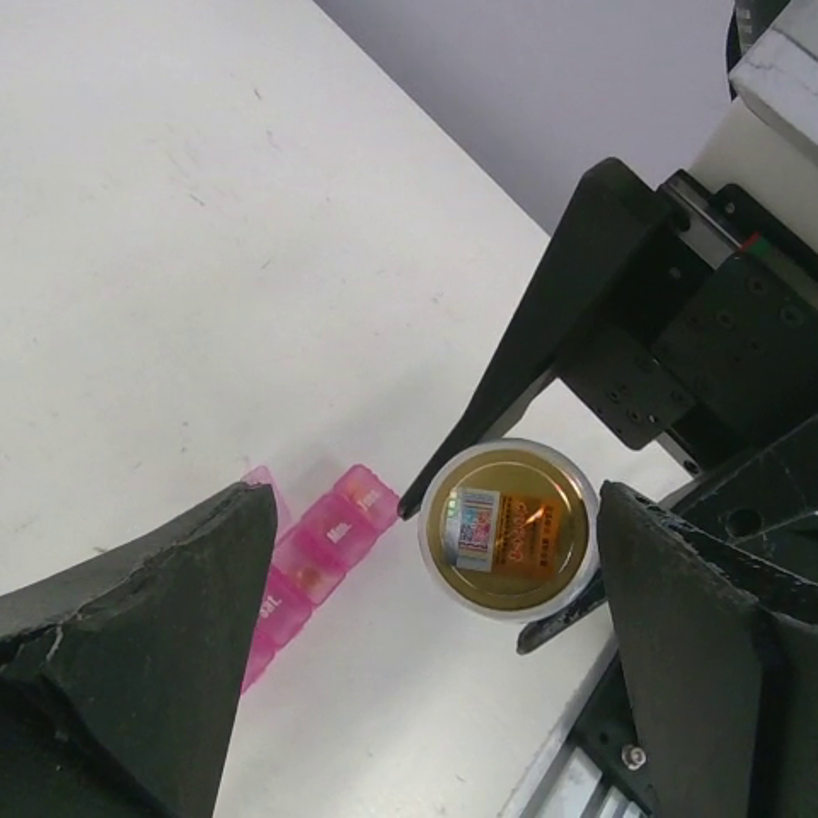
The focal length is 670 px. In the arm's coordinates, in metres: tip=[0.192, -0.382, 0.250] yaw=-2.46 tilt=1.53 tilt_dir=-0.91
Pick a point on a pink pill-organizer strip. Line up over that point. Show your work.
Pink pill-organizer strip: pixel (338, 529)
Spot straight below the gripper: (216, 712)
Gap right in the image ≈ 0.041 m
Gap up in the image ≈ 0.094 m
Image right, in the arm's axes = (cos(yaw), sin(yaw)) = (cos(-2.46), sin(-2.46)) = (-0.777, -0.630)
Image up, in the arm's axes = (-sin(yaw), cos(yaw)) = (0.630, -0.777)
Move = gap right × image right + gap up × image up = 0.041 × (-0.777, -0.630) + 0.094 × (0.630, -0.777) = (0.027, -0.099) m
Goal = tip + move = (0.192, -0.382) + (0.027, -0.099) = (0.219, -0.481) m
Length of the move = √(0.027² + (-0.099)²) = 0.103 m
Lined up before moving (within 0.02 m)? 0.103 ≥ 0.02, so no
